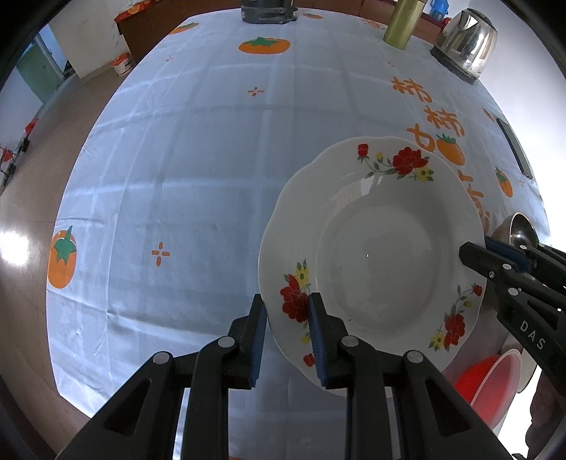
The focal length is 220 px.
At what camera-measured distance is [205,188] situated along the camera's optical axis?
0.191 m

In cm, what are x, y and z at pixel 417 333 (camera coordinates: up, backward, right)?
(-6.9, -13.4, 10.2)

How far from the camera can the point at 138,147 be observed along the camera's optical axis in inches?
8.00

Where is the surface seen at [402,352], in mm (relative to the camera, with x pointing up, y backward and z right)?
(-80, -130, 87)

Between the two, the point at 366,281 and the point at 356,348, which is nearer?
the point at 356,348

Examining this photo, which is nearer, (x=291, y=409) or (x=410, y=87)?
(x=291, y=409)

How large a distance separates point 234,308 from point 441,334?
168mm

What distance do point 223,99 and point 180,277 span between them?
0.215 metres

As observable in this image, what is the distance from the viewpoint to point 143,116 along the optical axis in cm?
21.6

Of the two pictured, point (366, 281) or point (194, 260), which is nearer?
point (366, 281)

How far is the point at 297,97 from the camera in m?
0.224

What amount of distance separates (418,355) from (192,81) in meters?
0.379

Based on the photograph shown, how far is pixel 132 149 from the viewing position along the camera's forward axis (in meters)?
0.203

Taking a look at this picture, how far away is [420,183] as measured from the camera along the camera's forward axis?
0.449 ft

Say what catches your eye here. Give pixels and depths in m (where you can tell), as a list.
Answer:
- red bowl (487,381)
- tablecloth (198,170): 0.196 m

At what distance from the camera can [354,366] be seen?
0.205 feet

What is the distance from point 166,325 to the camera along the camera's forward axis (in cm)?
16.1

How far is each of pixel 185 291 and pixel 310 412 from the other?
6.00 inches
